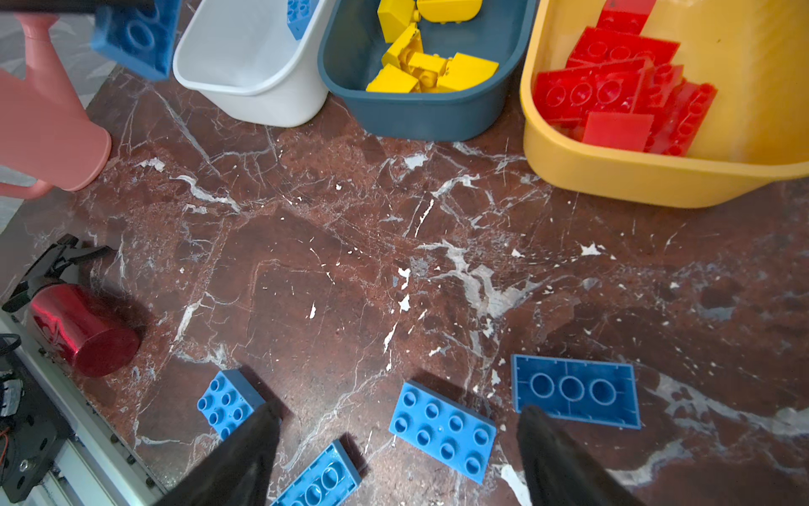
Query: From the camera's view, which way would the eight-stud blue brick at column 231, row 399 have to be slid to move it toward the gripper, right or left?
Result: Right.
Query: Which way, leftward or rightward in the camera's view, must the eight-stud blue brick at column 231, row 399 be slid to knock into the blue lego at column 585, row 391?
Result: Rightward.
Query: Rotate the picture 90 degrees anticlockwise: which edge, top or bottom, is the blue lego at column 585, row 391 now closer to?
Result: Top.
